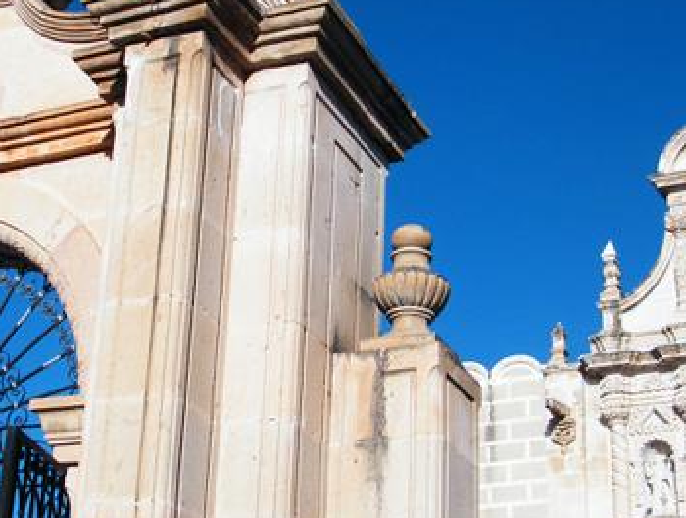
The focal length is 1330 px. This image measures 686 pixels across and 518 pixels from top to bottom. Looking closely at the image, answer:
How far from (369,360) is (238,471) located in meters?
0.85

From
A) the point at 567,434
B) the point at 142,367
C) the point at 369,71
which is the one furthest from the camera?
the point at 567,434

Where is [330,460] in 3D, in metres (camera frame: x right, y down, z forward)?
(-0.06, 0.88, 5.83)

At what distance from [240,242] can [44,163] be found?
1.46m

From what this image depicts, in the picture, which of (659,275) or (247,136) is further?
(659,275)

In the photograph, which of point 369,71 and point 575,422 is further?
point 575,422

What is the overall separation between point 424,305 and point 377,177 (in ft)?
3.21

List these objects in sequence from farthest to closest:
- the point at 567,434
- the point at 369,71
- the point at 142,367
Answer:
the point at 567,434
the point at 369,71
the point at 142,367

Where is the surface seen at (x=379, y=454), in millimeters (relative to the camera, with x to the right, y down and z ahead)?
(156, 846, 5787)

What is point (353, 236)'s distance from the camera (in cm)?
648

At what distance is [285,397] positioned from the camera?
5.58 meters

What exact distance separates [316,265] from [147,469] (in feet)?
4.28

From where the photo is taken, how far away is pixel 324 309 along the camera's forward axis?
5988 mm

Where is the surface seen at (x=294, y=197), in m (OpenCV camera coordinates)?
(-0.22, -0.28, 5.95)

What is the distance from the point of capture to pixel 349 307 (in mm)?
6252

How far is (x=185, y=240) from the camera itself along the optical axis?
5618 mm

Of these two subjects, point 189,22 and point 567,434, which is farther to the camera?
point 567,434

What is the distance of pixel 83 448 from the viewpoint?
552 cm

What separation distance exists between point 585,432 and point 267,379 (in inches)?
749

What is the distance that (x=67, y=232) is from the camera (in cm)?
662

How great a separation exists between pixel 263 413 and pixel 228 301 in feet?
1.88

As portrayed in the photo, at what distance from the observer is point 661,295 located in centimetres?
2490

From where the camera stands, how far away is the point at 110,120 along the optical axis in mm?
6632
